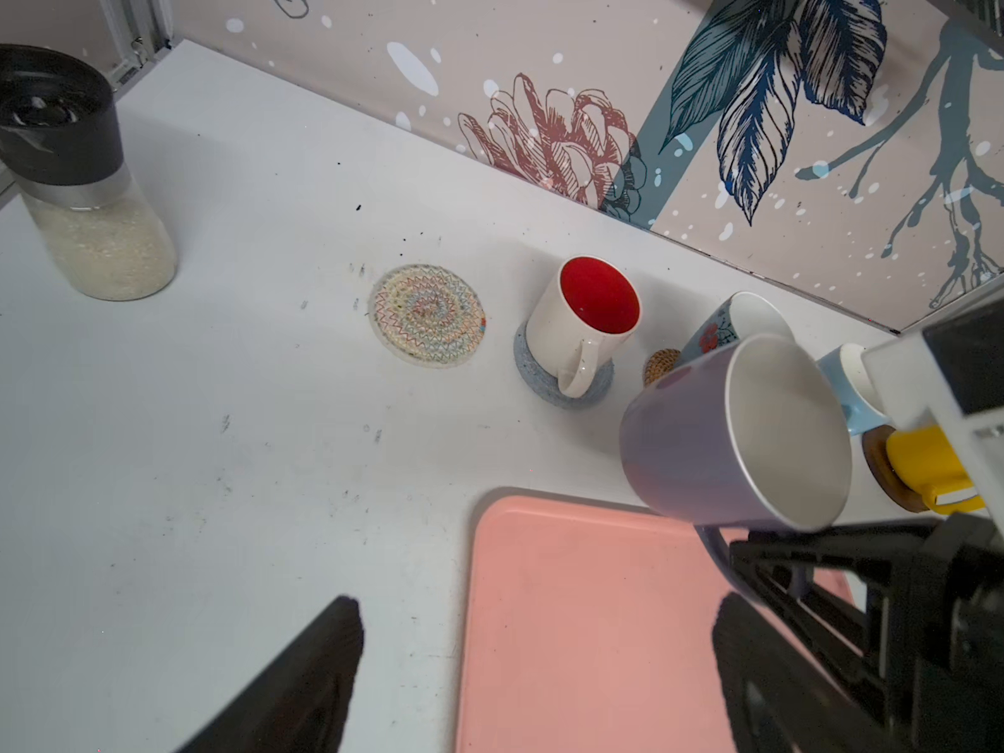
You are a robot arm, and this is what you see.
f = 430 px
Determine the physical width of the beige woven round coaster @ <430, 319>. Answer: 10.3 cm
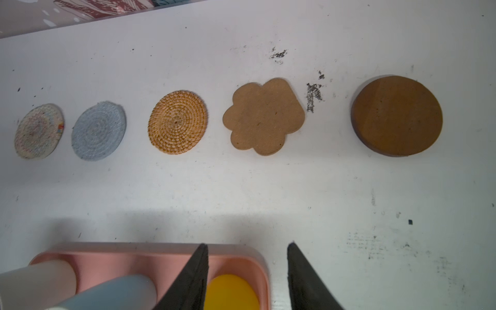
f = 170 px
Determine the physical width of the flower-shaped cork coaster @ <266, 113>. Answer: 11.6 cm
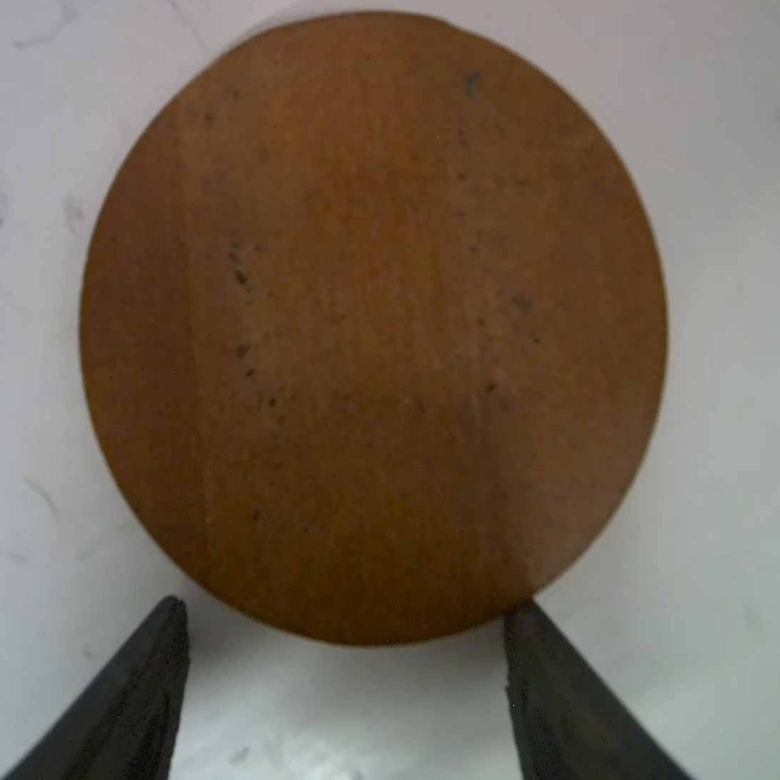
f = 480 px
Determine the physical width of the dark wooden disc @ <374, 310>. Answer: 11.0 cm
